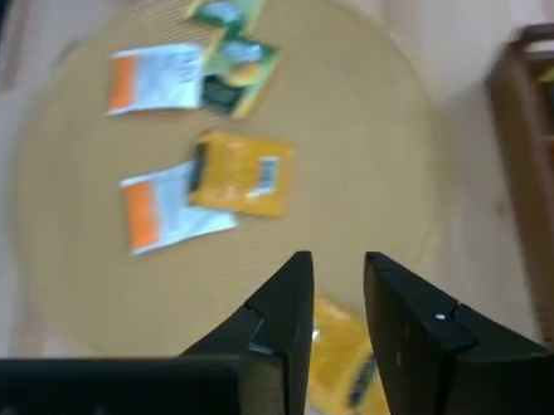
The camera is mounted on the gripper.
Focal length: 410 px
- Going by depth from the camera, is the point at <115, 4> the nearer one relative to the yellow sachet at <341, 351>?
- No.
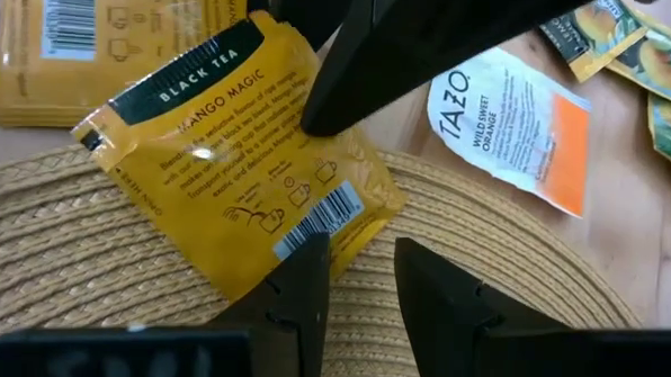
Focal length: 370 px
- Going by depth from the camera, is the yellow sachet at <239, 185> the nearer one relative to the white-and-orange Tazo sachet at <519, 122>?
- Yes.
